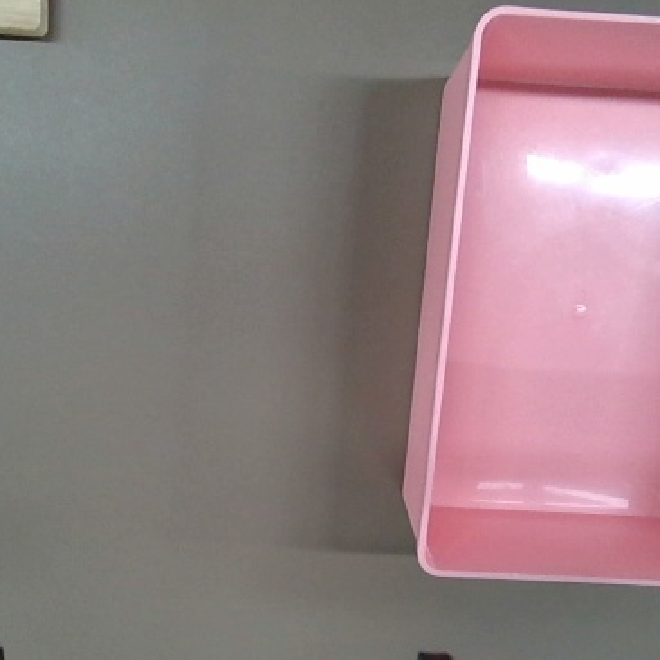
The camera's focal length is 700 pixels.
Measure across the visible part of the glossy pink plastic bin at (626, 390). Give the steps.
True span ≈ 32.3 cm
Edge pixels: (612, 581), (646, 18)
Apparent span = sqrt((646 - 612)^2 + (581 - 18)^2) = 564 px
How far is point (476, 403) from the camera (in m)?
0.511
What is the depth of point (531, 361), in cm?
50.4
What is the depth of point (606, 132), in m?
0.470
